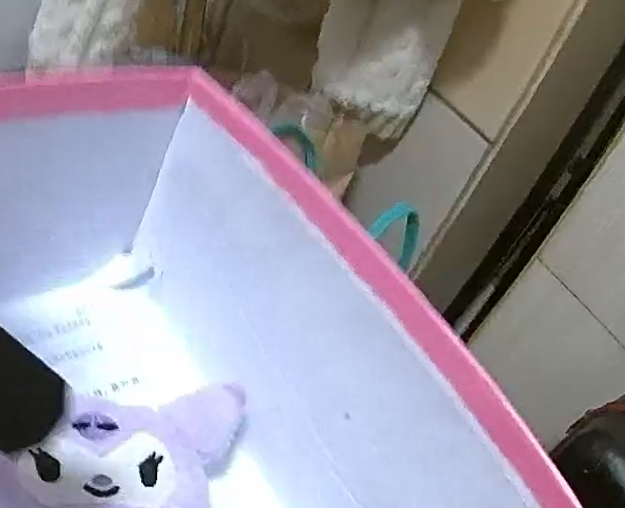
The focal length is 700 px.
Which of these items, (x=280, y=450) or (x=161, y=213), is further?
(x=161, y=213)

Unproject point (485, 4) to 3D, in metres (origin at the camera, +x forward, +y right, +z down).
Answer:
(0.986, 0.266, -0.369)

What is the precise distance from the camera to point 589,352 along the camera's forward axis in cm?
86.2

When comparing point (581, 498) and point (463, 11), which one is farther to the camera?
point (463, 11)

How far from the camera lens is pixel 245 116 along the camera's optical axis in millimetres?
251

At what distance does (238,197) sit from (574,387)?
750 mm

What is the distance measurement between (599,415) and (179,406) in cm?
61.1

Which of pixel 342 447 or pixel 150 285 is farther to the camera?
pixel 150 285

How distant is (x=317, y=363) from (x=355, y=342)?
0.75 inches

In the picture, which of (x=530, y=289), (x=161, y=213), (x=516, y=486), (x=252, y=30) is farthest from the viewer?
(x=252, y=30)

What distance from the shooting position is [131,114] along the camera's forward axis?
0.791 feet

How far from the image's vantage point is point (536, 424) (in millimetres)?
928

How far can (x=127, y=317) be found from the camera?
11.59 inches

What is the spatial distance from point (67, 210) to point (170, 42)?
3.653 ft

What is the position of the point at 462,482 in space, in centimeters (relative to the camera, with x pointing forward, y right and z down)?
(20.2, 4.7, 6.5)

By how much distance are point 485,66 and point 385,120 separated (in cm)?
18.1

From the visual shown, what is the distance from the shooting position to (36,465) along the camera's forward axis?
187 mm

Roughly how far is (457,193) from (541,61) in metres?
0.249

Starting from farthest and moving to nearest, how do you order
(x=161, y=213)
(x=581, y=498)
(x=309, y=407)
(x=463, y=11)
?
(x=463, y=11)
(x=581, y=498)
(x=161, y=213)
(x=309, y=407)

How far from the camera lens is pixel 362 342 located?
8.89 inches

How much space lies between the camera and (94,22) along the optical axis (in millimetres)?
763

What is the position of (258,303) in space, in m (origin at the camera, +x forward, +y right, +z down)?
(0.257, -0.019, 0.018)

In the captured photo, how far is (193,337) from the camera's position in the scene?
0.933ft
